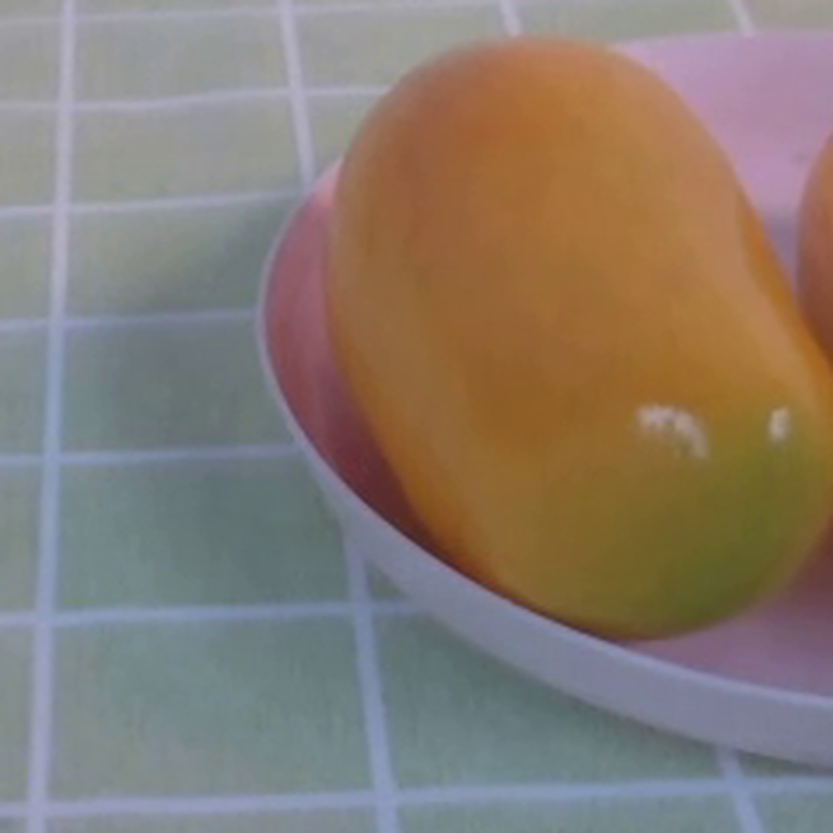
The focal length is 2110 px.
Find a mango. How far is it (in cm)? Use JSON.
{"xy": [582, 369], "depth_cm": 27.3}
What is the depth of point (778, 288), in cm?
28.4
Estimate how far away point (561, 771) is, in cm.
29.1
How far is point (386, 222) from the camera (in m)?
0.308
